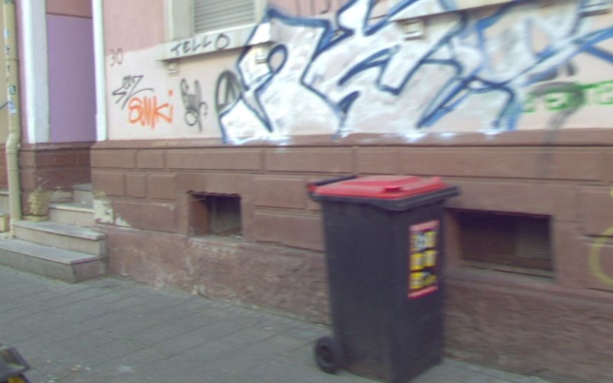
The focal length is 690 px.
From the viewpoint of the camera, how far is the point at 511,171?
3580 mm

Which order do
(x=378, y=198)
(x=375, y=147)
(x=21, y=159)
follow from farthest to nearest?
(x=21, y=159) > (x=375, y=147) > (x=378, y=198)

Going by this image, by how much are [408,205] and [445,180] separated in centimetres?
46

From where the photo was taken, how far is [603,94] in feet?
10.7

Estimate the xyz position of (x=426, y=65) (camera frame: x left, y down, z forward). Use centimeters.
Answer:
(-71, -72, 398)

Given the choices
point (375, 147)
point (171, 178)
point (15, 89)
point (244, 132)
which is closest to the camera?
point (375, 147)

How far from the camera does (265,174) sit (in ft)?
16.3

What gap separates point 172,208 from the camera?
5837 millimetres

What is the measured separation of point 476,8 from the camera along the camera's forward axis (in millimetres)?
3742

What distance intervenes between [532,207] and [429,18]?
1.23 meters

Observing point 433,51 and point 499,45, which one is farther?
point 433,51

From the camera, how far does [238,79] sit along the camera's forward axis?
5222mm

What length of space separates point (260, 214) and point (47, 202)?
372cm

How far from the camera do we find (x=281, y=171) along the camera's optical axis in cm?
488

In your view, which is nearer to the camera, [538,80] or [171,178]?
[538,80]

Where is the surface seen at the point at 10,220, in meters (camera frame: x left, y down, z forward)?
(3.38, 0.31, 8.21)

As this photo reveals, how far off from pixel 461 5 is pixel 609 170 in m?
1.22

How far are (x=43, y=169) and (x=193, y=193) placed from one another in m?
2.88

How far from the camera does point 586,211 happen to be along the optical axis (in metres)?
3.31

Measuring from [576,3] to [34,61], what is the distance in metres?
6.18

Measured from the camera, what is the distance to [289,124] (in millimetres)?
4888

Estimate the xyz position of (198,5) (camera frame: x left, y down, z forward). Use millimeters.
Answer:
(911, -1522, 5776)

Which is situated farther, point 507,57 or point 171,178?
point 171,178
